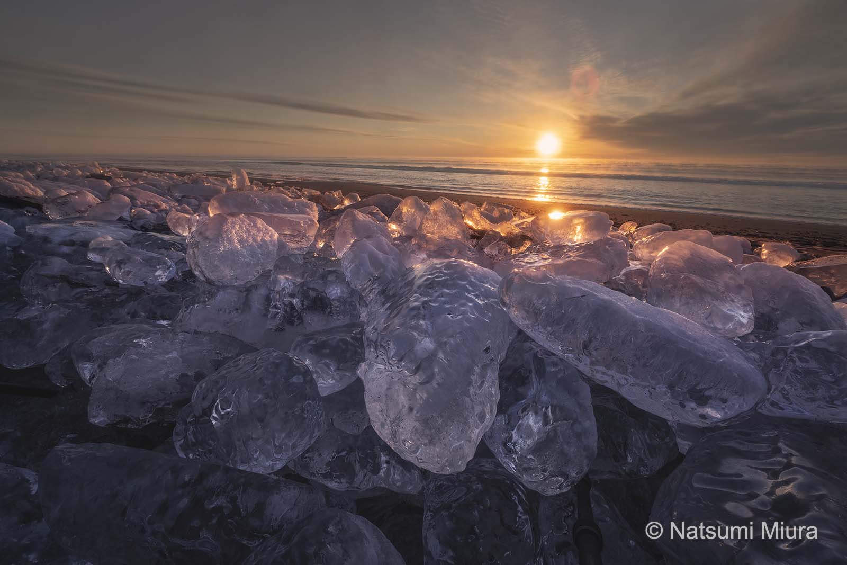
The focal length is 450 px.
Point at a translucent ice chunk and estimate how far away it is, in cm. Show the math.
Location: (635, 347)
Endpoints: (501, 286), (755, 403)
Span in pixels = √((755 − 501)² + (403 − 286)²) = 280 px
Actual span ≈ 45.0 cm
Distance = focal length × actual span ÷ span in pixels = 450 × 45.0 ÷ 280 = 72.3 cm
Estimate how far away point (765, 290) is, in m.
0.959
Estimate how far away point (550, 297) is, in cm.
77.6
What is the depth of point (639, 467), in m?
0.755
